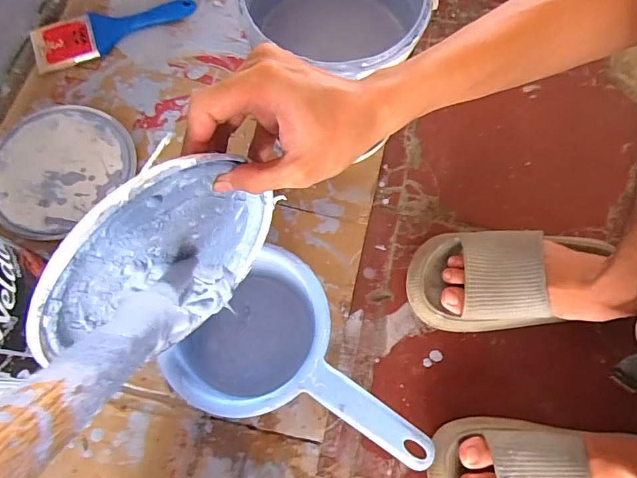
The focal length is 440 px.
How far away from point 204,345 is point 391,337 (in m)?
0.206

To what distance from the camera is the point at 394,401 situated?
46.9 cm

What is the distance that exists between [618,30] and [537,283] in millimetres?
238

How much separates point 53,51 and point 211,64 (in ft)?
0.677

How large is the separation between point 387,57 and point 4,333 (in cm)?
41.3

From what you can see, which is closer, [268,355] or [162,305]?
[162,305]

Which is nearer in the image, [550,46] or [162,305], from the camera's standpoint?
[162,305]

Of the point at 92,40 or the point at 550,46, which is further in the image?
the point at 92,40

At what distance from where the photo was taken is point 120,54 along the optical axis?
606 mm

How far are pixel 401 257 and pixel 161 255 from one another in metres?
0.314

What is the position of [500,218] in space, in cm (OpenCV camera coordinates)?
(22.8, -2.6, 54.4)

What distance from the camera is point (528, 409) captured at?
465mm

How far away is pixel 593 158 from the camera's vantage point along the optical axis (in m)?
0.578

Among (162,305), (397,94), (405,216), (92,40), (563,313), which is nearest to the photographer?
(162,305)

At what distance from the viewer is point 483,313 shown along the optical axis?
0.460m

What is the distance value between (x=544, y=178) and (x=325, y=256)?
0.308 metres

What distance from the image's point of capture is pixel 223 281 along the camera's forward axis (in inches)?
14.44

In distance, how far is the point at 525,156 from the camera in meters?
0.573

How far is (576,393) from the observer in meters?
0.472

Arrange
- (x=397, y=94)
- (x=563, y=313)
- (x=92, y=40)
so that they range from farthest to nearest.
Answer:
(x=92, y=40), (x=563, y=313), (x=397, y=94)

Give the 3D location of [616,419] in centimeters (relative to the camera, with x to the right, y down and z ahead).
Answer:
(32.0, 19.4, 45.9)

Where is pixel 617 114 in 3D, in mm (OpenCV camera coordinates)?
(401, -167, 584)

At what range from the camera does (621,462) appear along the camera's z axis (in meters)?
0.372
